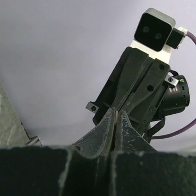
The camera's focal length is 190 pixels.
How far apart are the jaw tips and the key at (116, 113)? (Unit: mm)

14 millimeters

